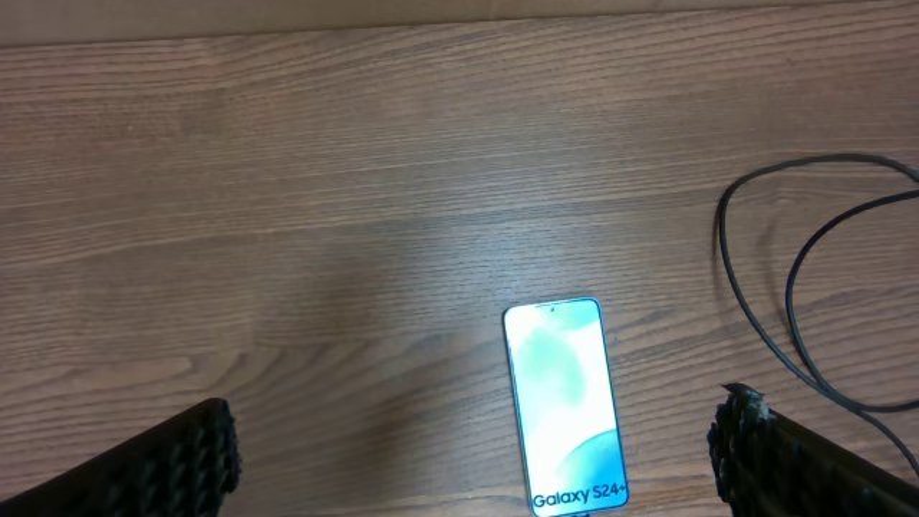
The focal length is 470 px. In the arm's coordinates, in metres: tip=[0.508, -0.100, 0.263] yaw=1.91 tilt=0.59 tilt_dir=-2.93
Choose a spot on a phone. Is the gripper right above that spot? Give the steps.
Phone: pixel (553, 331)
Going straight down, the gripper lands at: (429, 349)
Gap right in the picture ≈ 0.094 m
Gap up in the picture ≈ 0.016 m
Picture right, in the arm's axes = (cos(yaw), sin(yaw)) = (cos(1.91), sin(1.91)) = (-0.333, 0.943)
Picture up, in the arm's axes = (-sin(yaw), cos(yaw)) = (-0.943, -0.333)
Move = gap right × picture right + gap up × picture up = 0.094 × (-0.333, 0.943) + 0.016 × (-0.943, -0.333) = (-0.046, 0.083) m
New position = tip + move = (0.508, -0.100) + (-0.046, 0.083) = (0.462, -0.017) m
Distance to move = √((-0.046)² + 0.083²) = 0.095 m
Lined up (within 0.02 m)? 0.095 ≥ 0.02, so no
